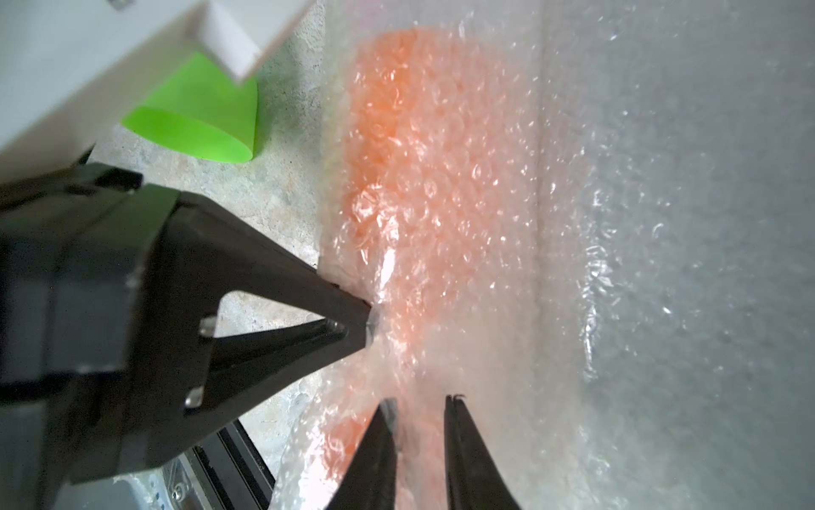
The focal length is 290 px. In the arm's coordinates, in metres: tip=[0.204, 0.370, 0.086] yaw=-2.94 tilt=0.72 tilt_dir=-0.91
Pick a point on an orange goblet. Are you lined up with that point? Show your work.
Orange goblet: pixel (397, 145)
Where the gripper would land if lowered vertically: (461, 370)
Gap right in the image ≈ -0.007 m
Gap up in the image ≈ 0.090 m
Image right, in the arm's axes = (cos(yaw), sin(yaw)) = (cos(-2.94), sin(-2.94)) = (-0.980, -0.200)
Image up, in the arm's axes = (-sin(yaw), cos(yaw)) = (0.200, -0.980)
Move = gap right × image right + gap up × image up = -0.007 × (-0.980, -0.200) + 0.090 × (0.200, -0.980) = (0.025, -0.087) m
New position = tip + move = (0.204, 0.370) + (0.025, -0.087) = (0.229, 0.283) m
Length of the move = √(0.025² + (-0.087)²) = 0.091 m
Lined up (within 0.02 m)? 0.091 ≥ 0.02, so no
